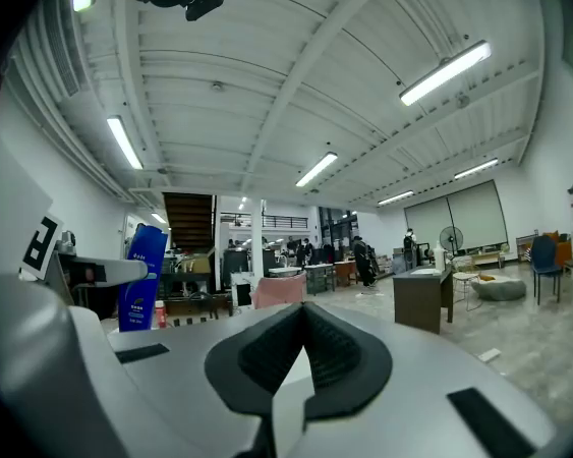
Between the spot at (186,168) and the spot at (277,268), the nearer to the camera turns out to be the spot at (186,168).
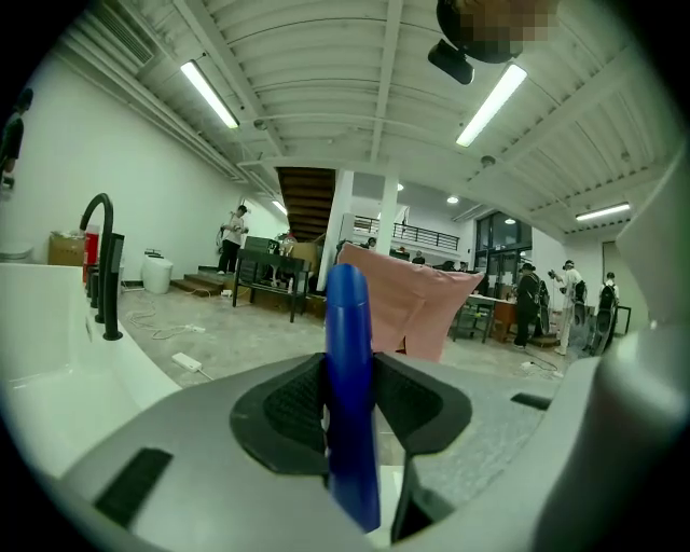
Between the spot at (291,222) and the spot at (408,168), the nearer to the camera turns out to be the spot at (408,168).
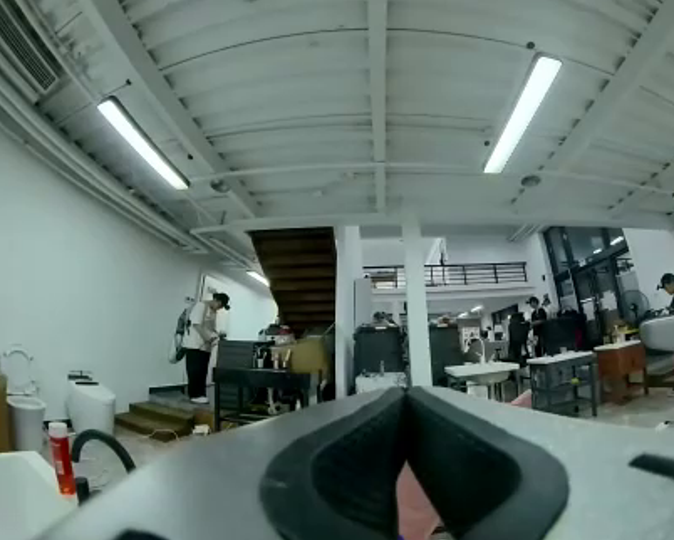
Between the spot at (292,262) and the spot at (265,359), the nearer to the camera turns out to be the spot at (265,359).
